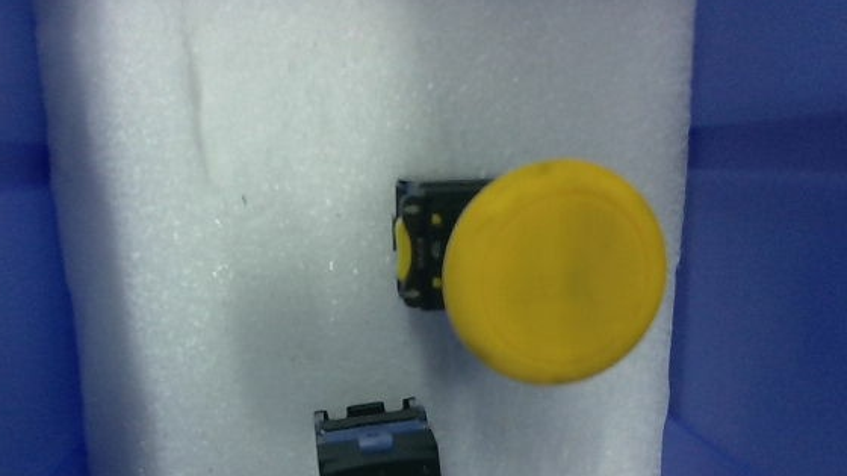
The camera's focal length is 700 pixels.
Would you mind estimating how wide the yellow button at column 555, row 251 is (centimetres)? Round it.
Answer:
4 cm
